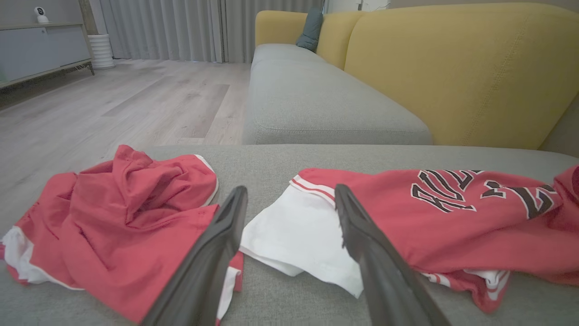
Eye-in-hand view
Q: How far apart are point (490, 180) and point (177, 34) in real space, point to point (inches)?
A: 154.9 inches
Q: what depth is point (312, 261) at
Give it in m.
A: 0.197 meters
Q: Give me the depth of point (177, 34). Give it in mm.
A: 3103 millimeters
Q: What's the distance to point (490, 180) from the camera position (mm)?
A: 279 millimeters
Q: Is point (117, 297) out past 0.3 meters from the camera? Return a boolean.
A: false
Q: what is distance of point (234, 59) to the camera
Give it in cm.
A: 336.9 centimeters
